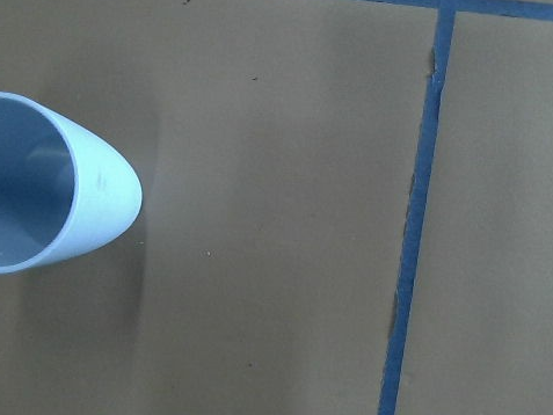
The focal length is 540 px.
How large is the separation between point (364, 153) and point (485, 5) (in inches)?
4.48

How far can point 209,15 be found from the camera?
1.118ft

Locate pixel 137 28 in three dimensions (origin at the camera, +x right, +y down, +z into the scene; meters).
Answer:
(-0.087, -0.112, 0.346)

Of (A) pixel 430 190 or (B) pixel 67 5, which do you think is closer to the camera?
(A) pixel 430 190

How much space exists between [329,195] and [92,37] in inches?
7.11

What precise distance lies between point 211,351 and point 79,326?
3.41 inches

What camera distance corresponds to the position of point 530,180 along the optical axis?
1.029ft

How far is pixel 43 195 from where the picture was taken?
33.1 centimetres

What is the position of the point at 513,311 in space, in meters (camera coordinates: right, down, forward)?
(0.142, 0.062, 0.312)

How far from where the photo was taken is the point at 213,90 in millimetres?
339

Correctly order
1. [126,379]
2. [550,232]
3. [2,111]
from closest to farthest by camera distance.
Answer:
[2,111], [550,232], [126,379]

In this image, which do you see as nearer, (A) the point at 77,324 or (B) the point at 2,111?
(B) the point at 2,111

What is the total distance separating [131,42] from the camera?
34.6 centimetres

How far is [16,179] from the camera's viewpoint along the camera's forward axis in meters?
0.312

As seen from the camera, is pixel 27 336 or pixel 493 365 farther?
pixel 27 336

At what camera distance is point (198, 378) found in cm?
33.4

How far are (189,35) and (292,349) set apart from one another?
20.6 cm

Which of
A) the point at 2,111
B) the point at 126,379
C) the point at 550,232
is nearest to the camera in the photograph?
the point at 2,111

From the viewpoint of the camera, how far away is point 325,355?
32.5 cm

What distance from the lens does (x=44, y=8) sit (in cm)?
35.4

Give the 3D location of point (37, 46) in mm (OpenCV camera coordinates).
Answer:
(-152, -102, 354)

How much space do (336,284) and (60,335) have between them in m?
0.179

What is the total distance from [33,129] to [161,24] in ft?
0.351
